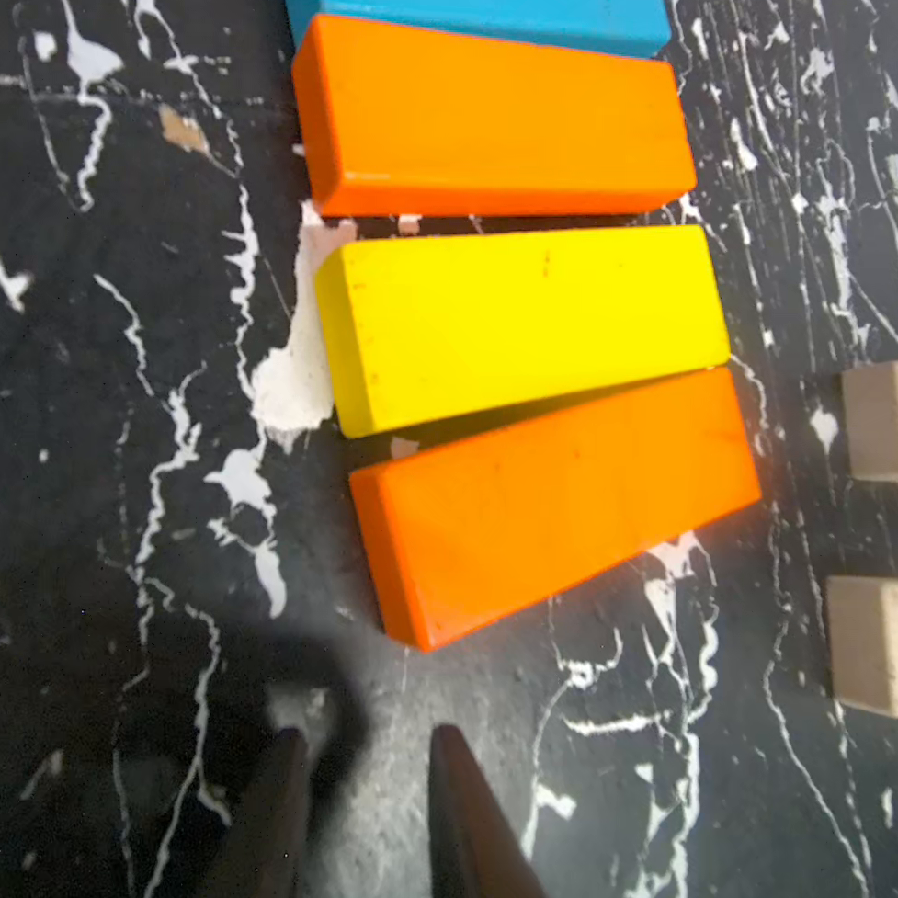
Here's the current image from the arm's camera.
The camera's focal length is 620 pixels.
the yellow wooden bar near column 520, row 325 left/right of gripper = right
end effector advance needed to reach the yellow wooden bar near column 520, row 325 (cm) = 4.3
